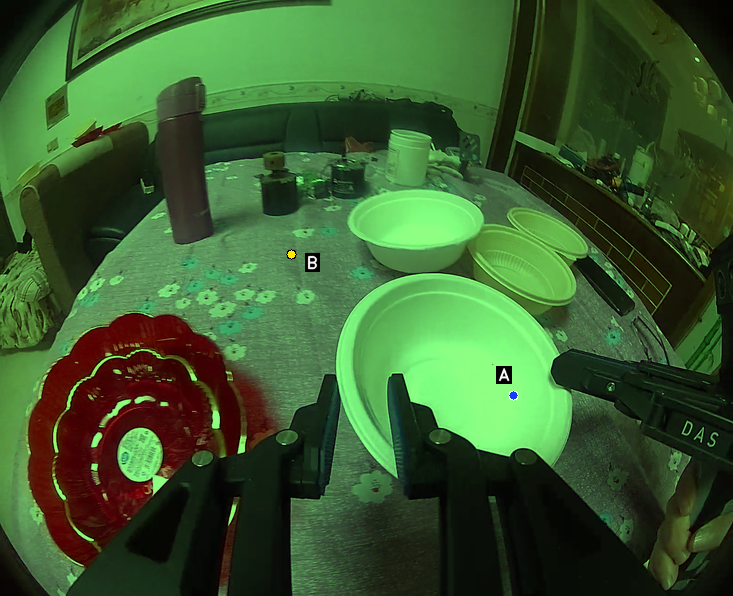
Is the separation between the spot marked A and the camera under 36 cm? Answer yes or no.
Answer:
yes
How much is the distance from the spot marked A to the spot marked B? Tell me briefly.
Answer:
27.8 cm or so.
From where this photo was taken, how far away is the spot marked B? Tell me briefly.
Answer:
32.6 cm from the camera.
